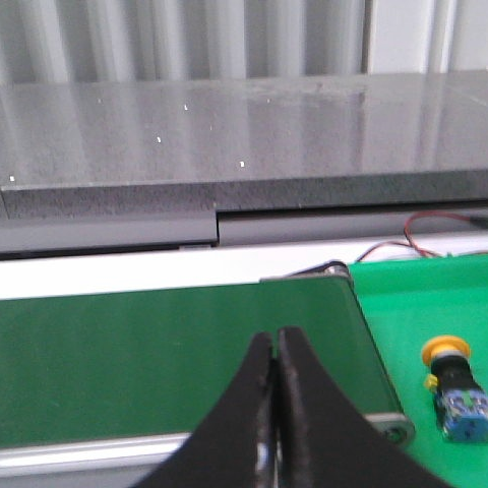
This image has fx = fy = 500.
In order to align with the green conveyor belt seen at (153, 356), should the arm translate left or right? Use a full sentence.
Aligning the TCP with the green conveyor belt seen at (153, 356) requires a shift to the left.
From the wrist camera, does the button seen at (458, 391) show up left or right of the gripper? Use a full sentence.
Compared with the jaws, the button seen at (458, 391) is off to the right.
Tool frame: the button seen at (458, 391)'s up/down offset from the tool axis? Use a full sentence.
In the end effector's frame, the button seen at (458, 391)'s up/down displacement from the approach line is 16.6 cm down.
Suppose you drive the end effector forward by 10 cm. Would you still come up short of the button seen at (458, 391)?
Yes.
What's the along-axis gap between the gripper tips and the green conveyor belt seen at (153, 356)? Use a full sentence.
The fingertips would draw level with the green conveyor belt seen at (153, 356) after a forward move of 19.8 cm.
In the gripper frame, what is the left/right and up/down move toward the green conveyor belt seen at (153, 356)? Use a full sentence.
To center the green conveyor belt seen at (153, 356) on the tool axis, the gripper moves 8.7 cm left and 13.3 cm down.
